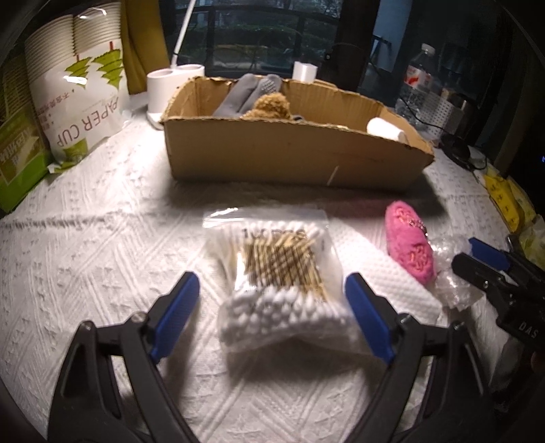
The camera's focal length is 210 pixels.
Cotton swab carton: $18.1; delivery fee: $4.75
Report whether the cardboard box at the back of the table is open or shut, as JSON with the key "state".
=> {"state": "open"}
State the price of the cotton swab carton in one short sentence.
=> The cotton swab carton costs $18.1.
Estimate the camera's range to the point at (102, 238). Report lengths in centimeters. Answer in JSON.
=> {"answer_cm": 12.8}
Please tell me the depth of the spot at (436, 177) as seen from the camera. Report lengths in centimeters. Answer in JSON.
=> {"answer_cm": 25.8}
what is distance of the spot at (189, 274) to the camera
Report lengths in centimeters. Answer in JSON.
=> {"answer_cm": 10.7}
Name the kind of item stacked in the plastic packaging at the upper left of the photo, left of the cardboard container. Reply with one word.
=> Cups
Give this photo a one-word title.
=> Tabletop
